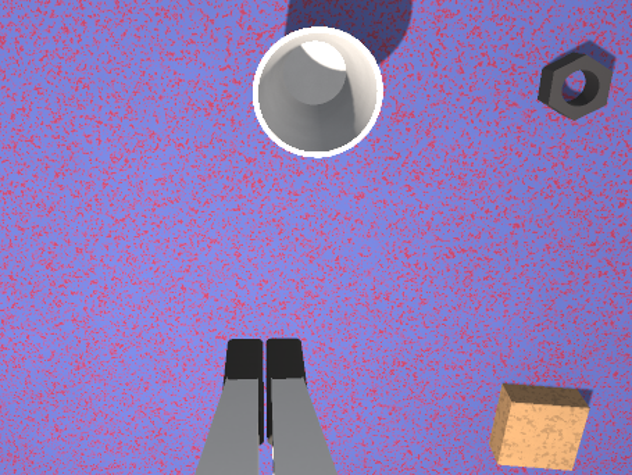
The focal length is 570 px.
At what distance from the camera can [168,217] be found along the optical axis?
1.472ft

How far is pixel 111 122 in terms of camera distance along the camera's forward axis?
0.418m

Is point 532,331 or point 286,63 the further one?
point 532,331

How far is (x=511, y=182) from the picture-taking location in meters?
0.443

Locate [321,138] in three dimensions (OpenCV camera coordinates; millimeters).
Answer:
(3, -61, 349)

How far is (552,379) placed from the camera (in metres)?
0.514

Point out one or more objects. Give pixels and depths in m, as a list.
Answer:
- box (538, 427): 0.500 m
- cup (317, 92): 0.408 m
- nut (591, 89): 0.406 m

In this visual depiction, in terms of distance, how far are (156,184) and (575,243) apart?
33.1cm

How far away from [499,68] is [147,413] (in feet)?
1.367

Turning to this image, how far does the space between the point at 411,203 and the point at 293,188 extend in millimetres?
92

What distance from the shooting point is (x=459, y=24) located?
396 millimetres

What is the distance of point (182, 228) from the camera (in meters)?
0.453

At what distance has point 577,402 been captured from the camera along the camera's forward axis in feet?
1.640

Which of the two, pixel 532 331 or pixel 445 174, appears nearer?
pixel 445 174

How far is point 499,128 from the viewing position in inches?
16.78

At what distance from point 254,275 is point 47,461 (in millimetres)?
289

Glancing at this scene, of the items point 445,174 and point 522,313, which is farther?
point 522,313

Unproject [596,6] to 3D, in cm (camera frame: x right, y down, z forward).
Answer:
(19.0, -15.8, 39.4)
